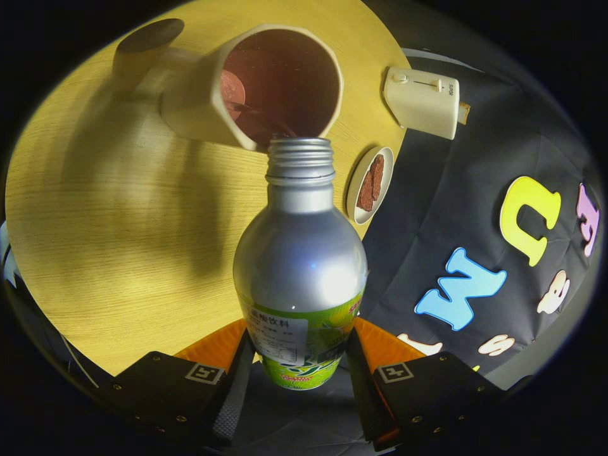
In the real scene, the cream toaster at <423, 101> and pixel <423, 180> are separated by 38.5 cm, point to point.
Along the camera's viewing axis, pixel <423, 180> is 60.4 cm out.
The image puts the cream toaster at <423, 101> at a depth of 27.5 cm.
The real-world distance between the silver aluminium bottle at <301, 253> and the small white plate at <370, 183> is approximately 43.0 cm.
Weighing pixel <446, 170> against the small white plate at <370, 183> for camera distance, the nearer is the small white plate at <370, 183>.
